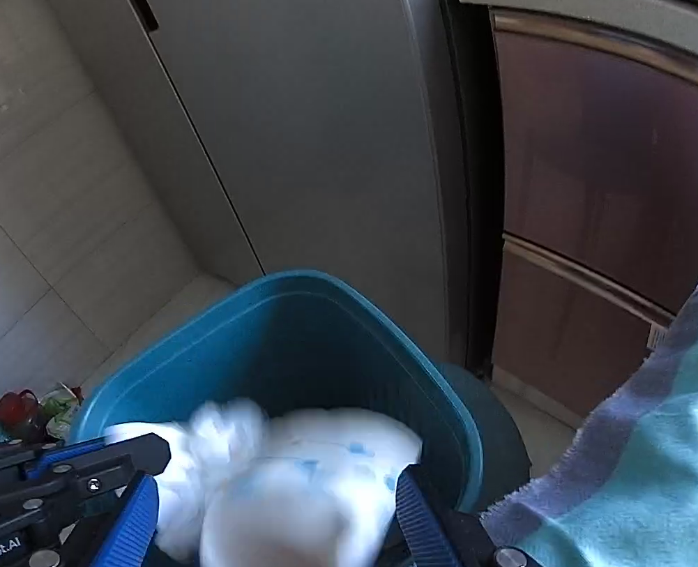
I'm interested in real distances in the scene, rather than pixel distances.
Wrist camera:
**Between pixel (503, 540) and pixel (118, 165), how far is it? Use a full sentence.**
The straight-line distance between pixel (118, 165) and pixel (503, 540) is 1257 millimeters.

**distance from camera to pixel (96, 141)? Use a full sentence.**
From the viewpoint of this photo, pixel (96, 141) is 992 millimeters away.

**How far away from the viewer does pixel (503, 540) sit? Use a full sentence.**
Pixel (503, 540) is at a depth of 101 millimeters.

**Is pixel (544, 547) farther from the camera than pixel (64, 70), or is it the other way around? Use a full sentence.**
Of pixel (544, 547) and pixel (64, 70), the one sitting further away is pixel (64, 70).

**How far does the camera sit from pixel (535, 419)? Use a full sentence.**
The distance from the camera to pixel (535, 419) is 795 millimeters.

